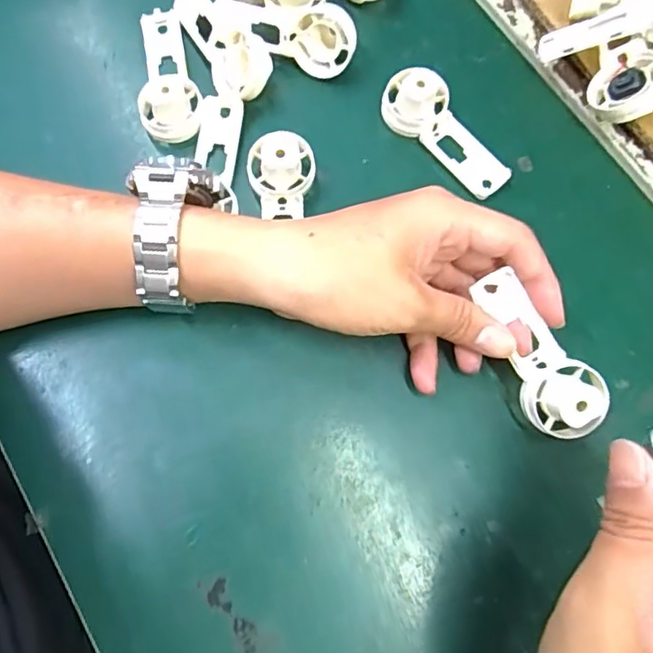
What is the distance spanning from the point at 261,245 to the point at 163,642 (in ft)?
0.674

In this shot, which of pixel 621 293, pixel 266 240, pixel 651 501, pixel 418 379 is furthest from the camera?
pixel 621 293

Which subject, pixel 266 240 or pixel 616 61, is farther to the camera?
pixel 616 61

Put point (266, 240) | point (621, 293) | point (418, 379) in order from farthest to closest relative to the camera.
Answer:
point (621, 293)
point (418, 379)
point (266, 240)

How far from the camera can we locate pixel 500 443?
320 mm

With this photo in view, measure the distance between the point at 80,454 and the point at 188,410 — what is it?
0.062 meters

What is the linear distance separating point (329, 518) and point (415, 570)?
5.1 centimetres

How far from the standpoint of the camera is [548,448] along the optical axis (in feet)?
1.048

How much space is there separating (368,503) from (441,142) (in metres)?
0.222

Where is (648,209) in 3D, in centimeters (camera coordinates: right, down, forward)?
(19.5, -7.1, 35.8)

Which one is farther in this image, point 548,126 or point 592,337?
point 548,126

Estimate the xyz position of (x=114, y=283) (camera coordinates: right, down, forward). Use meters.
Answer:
(-0.109, -0.022, 0.285)

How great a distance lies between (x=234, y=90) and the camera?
35.3 centimetres

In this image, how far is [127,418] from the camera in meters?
0.305

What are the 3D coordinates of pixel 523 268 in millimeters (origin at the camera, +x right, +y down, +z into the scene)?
(95, -28, 283)

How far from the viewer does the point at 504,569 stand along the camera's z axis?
0.299 m

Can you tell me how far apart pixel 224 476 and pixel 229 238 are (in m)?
0.129

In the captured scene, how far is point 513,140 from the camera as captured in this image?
1.212ft

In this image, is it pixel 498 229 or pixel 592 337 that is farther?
pixel 592 337

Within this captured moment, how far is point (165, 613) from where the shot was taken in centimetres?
28.4

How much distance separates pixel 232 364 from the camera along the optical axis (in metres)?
0.316

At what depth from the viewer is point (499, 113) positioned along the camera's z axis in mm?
375

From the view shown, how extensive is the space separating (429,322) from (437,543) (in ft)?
0.390
